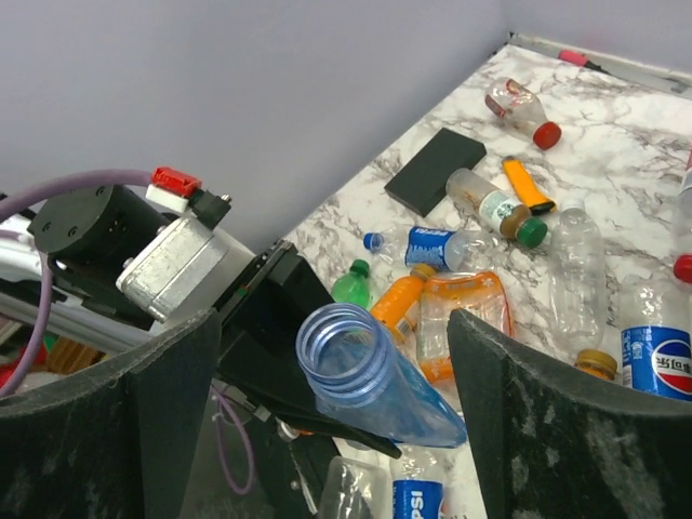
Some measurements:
Input: How far back from the lens is the spot at pixel [375, 329] (cm)? Number only.
Output: 14.3
Input: What's the depth of the spot at pixel [138, 337] in this frame (cm)? Number only.
Output: 89.8
Input: Find the distance between the spot at pixel [80, 218] and the camera. Answer in cm. Number only.
Output: 22.8
Input: Give me the range from the camera to the spot at pixel [279, 487]. Answer in cm. Number only.
Output: 59.5
Input: Give the depth of the spot at pixel [510, 29] relative to the camera. Answer in cm. Number only.
Output: 88.1
